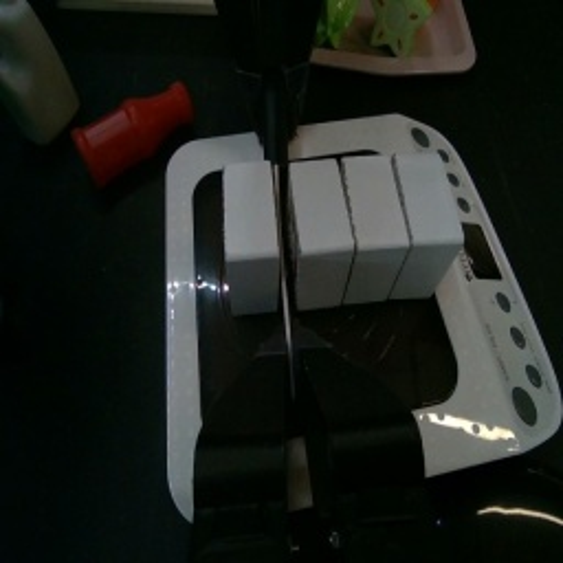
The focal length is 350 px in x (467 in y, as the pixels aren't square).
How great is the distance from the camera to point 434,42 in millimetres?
263

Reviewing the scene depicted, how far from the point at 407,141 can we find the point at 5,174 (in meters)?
0.246

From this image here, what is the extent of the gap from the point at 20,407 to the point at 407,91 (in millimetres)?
271

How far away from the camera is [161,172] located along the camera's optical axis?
21.5cm

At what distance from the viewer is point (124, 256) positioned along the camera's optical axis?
0.631ft

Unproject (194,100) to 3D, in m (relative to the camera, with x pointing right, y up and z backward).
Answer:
(-0.062, 0.096, -0.239)

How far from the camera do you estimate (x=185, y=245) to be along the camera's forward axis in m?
0.172

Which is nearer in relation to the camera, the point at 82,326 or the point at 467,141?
the point at 82,326

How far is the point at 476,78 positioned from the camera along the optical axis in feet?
0.819

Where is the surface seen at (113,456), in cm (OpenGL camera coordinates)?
(-7.6, -5.8, -15.3)

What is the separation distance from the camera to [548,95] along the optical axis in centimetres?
24.3

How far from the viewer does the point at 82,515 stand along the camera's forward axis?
144mm

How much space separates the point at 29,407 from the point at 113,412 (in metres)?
0.040

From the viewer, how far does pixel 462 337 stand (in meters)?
0.147

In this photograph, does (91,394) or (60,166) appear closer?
(91,394)

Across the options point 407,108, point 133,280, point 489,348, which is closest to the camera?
point 489,348

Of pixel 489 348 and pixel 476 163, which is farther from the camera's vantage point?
pixel 476 163

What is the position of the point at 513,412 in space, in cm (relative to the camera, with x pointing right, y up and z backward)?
(9.2, -3.8, -13.6)

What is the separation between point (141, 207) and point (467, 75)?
0.782ft

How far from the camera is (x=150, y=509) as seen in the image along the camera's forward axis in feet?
0.476

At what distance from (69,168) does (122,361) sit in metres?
0.112

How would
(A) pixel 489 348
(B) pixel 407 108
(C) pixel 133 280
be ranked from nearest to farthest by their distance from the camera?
(A) pixel 489 348 → (C) pixel 133 280 → (B) pixel 407 108
